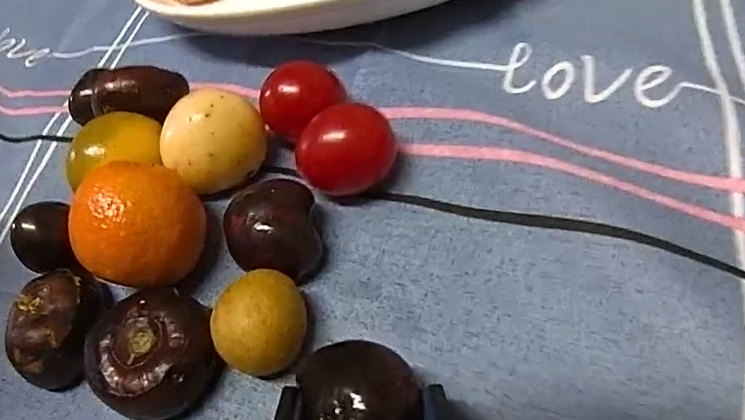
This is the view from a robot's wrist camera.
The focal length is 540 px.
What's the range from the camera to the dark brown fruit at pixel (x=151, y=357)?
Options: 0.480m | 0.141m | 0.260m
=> 0.141m
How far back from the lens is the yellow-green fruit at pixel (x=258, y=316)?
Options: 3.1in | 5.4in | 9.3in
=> 5.4in
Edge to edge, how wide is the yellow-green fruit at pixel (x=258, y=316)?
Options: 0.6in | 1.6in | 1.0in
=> 1.0in
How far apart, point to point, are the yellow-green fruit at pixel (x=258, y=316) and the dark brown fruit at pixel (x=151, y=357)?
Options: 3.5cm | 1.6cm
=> 3.5cm
